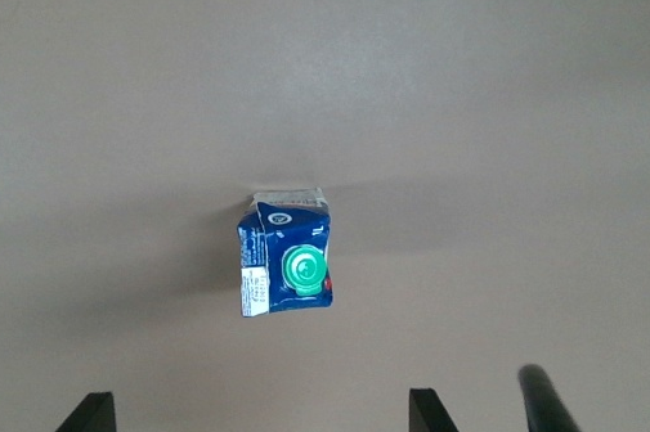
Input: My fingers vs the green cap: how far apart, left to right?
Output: right 0.020 m
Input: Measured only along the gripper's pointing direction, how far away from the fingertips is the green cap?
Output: 0.200 m
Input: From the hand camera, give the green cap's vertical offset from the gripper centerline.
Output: up 0.003 m
